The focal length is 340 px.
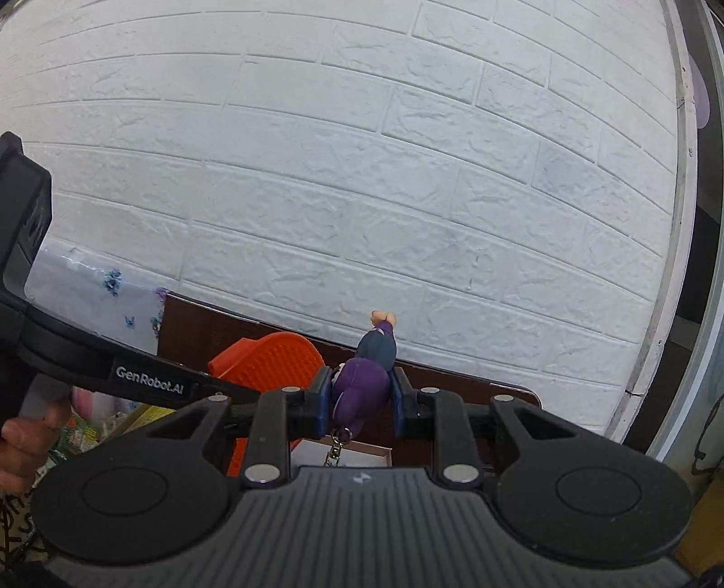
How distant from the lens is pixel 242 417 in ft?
0.278

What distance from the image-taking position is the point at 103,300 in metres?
0.342

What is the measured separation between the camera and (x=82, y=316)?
1.132 ft

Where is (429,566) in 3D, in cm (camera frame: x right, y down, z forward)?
(0.9, 3.6, 3.6)

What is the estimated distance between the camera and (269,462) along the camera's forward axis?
6.1 centimetres

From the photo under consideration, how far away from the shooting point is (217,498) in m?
0.048

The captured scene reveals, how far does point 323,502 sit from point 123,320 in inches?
16.69

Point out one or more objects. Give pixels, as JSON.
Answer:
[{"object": "purple toy figure keychain", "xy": [367, 385]}]

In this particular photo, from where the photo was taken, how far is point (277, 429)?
0.074 m

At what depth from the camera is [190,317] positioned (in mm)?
352

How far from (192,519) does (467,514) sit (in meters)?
0.045

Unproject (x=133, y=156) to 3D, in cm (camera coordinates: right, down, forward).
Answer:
(-31.6, -20.2, 34.0)

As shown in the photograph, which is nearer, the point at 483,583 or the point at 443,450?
the point at 483,583

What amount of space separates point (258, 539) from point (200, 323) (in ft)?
1.179

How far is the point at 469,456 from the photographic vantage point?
0.063 meters

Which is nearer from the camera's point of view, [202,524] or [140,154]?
[202,524]

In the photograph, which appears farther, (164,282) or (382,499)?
(164,282)

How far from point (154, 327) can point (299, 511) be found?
0.389m
